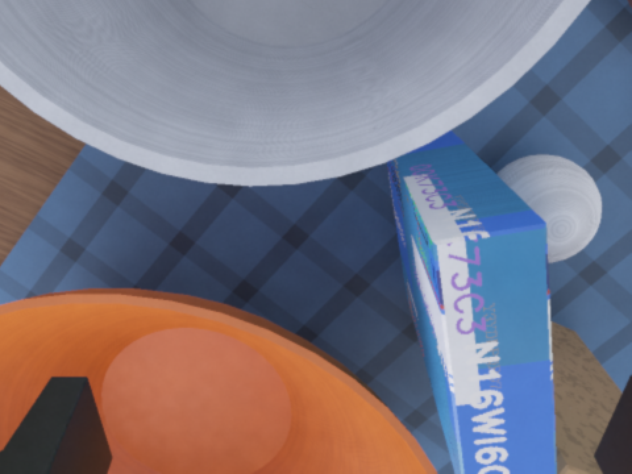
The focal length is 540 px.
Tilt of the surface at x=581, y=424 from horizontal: 90 deg
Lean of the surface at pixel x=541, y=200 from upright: 56 deg
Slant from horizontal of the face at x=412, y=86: 86 deg
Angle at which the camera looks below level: 67 deg
